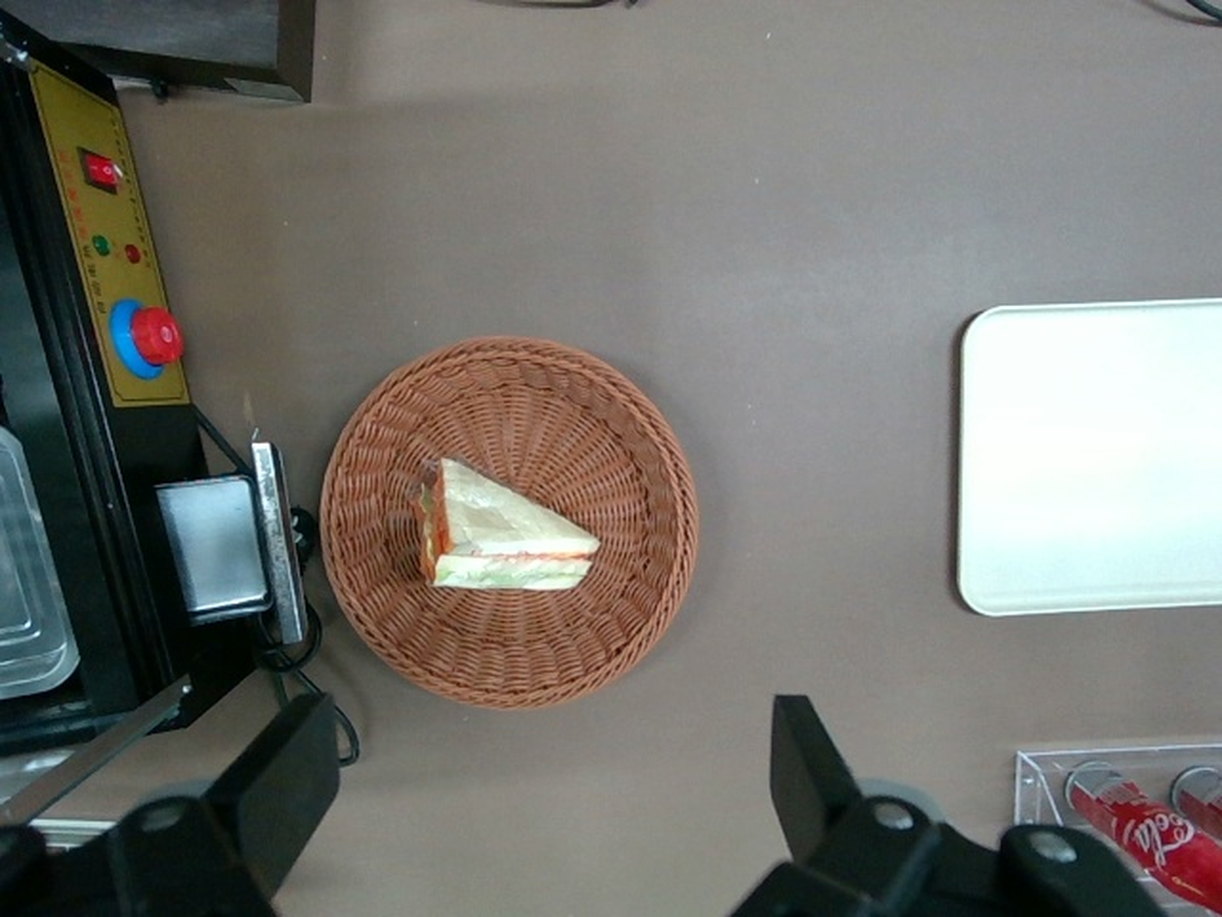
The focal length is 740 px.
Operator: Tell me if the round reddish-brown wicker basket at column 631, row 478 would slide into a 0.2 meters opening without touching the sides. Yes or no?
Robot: No
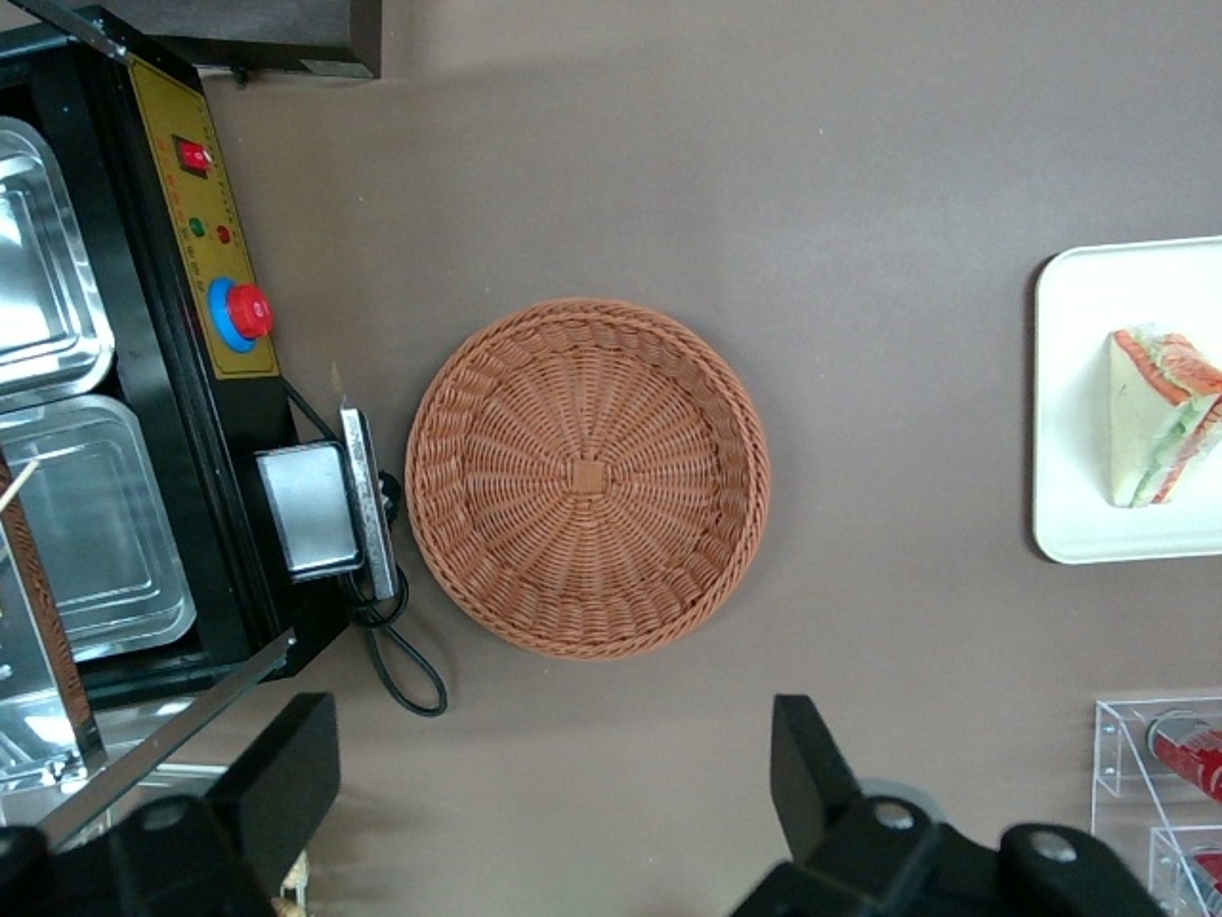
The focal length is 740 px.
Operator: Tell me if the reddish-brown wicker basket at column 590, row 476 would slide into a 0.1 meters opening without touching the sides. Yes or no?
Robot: No
